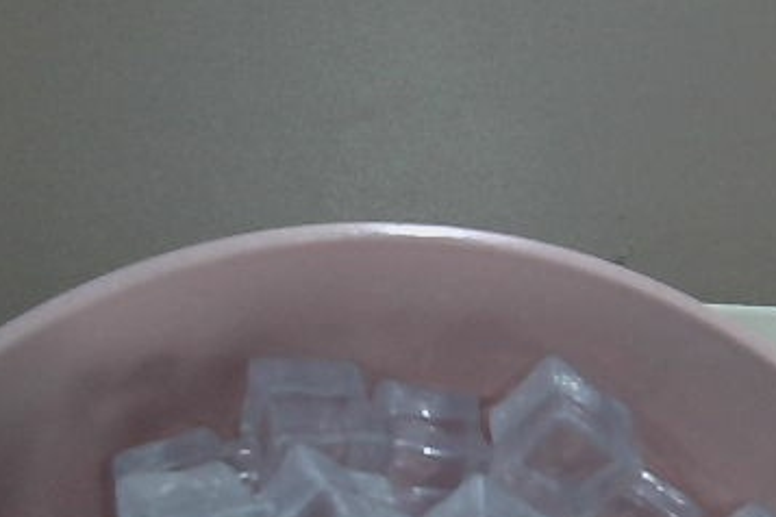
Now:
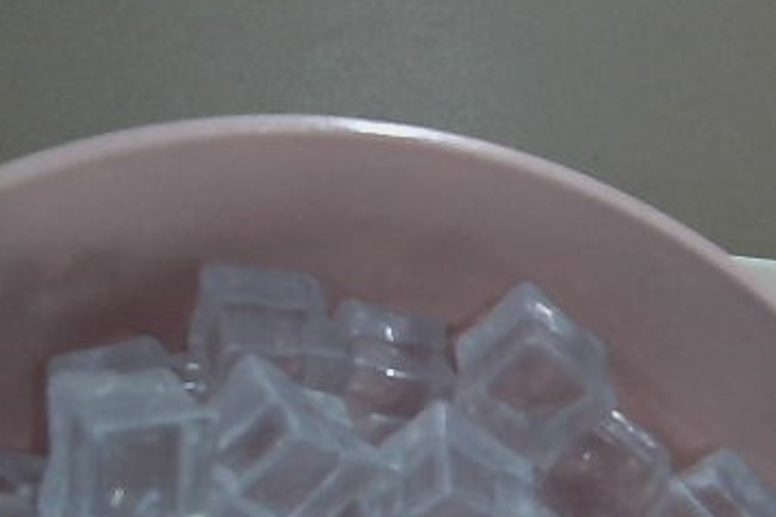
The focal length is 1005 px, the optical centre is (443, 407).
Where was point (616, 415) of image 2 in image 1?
[645, 476]
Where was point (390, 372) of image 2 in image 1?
[428, 451]
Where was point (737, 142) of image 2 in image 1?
[759, 192]
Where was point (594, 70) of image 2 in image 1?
[615, 131]
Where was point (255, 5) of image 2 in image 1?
[289, 92]
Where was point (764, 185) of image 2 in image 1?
out of view
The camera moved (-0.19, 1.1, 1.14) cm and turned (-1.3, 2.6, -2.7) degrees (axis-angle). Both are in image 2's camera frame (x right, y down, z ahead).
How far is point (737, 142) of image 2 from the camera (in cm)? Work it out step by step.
Same point in image 1: (759, 192)
Lens distortion: small
Without the rotation = (759, 192) rotated by (1.3, -2.6, 2.7) degrees = (721, 185)
Disparity in y = 185 − 142 = 43 px
Pixels from centre = 185 − 407 = -222 px
Depth = (focal length × move down − pixels from centre × move ahead) ÷ disparity = (1005 × 1.1 − (-222) × 1.14) ÷ 43 = (1105.5 − (-253.08)) ÷ 43 = 1358.58 ÷ 43 = 31.6 cm
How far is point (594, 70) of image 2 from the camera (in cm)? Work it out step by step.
Same point in image 1: (615, 131)
Lens distortion: small
Without the rotation = (615, 131) rotated by (1.3, -2.6, 2.7) degrees = (583, 116)
Disparity in y = 116 − 70 = 46 px
Pixels from centre = 116 − 407 = -291 px
Depth = (focal length × move down − pixels from centre × move ahead) ÷ disparity = (1005 × 1.1 − (-291) × 1.14) ÷ 46 = (1105.5 − (-331.74)) ÷ 46 = 1437.24 ÷ 46 = 31.2 cm
